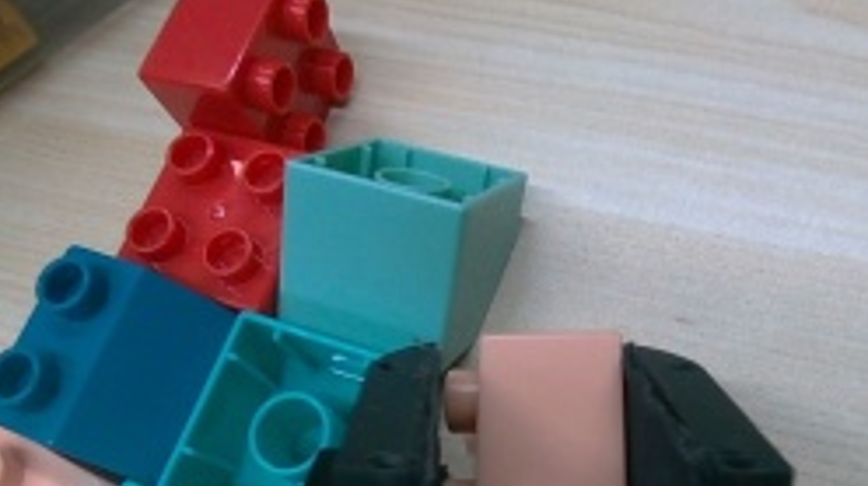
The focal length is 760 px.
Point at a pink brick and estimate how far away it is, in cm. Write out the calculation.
Position in the image: (547, 449)
Edges: (474, 454), (624, 454)
Span in the image = 624 - 474 = 150 px
Real span ≈ 1.9 cm
Depth = focal length * real span / span in the image = 760 * 1.9 / 150 = 9.6 cm
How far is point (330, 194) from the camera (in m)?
0.12
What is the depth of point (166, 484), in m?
0.12
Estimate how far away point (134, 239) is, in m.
0.13
